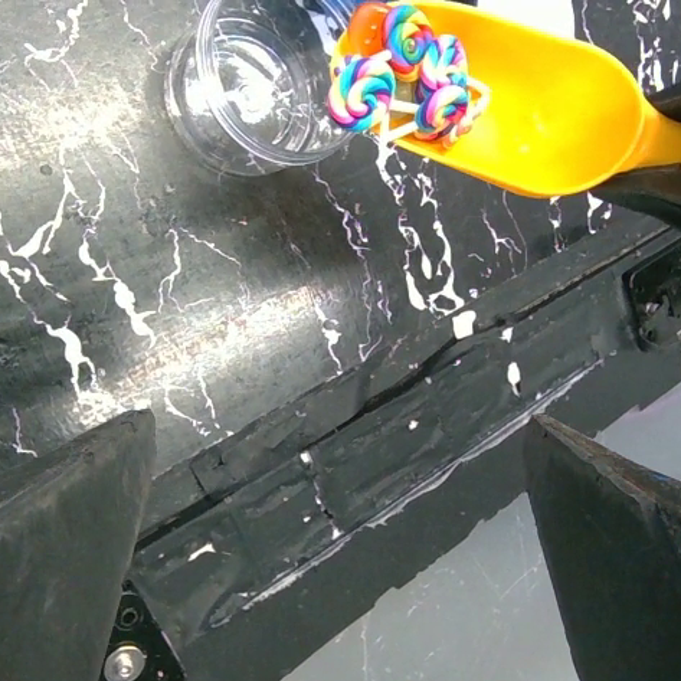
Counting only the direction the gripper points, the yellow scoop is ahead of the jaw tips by 15cm.
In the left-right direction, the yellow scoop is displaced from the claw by 9cm right.
